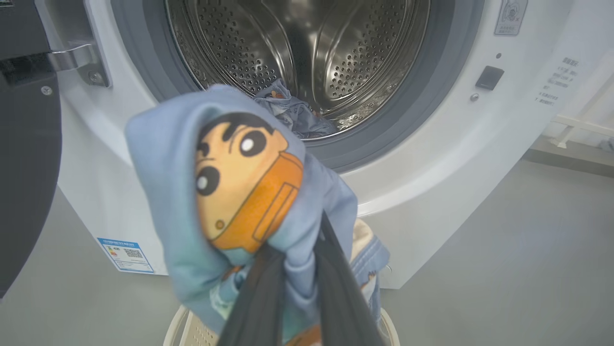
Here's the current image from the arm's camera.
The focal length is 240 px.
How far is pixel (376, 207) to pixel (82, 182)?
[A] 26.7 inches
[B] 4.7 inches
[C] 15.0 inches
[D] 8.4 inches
[C] 15.0 inches

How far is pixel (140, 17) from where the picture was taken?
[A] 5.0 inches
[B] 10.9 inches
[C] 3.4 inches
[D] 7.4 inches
[D] 7.4 inches

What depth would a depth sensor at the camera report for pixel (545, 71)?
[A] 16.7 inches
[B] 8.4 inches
[B] 8.4 inches

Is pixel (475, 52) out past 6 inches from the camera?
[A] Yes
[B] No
[A] Yes

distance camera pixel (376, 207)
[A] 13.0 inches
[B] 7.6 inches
[A] 13.0 inches

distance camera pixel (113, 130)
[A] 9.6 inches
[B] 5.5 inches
[A] 9.6 inches

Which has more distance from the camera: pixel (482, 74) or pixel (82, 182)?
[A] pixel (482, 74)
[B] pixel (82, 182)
[B] pixel (82, 182)

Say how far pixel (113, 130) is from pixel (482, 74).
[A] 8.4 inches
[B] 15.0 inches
[B] 15.0 inches

